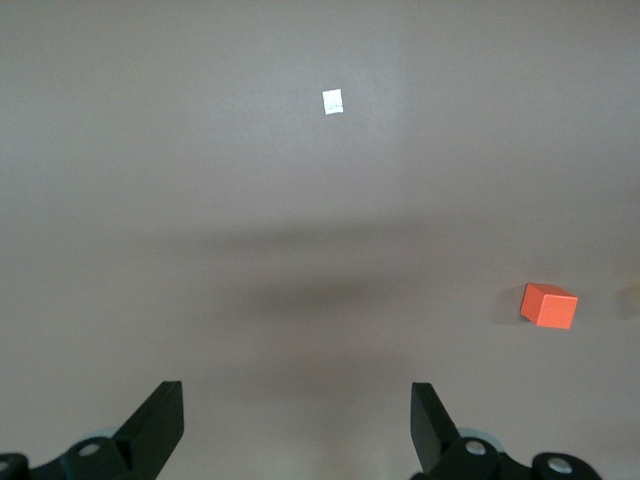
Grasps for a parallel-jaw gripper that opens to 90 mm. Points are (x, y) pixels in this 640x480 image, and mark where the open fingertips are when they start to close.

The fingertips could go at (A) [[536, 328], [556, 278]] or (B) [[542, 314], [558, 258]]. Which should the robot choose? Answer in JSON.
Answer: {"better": "A", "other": "finger_hits_object"}

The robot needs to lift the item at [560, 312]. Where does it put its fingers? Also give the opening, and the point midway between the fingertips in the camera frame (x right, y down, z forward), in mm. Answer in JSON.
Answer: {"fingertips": [[539, 330], [550, 275]], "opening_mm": 86, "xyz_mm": [328, 88, 568]}

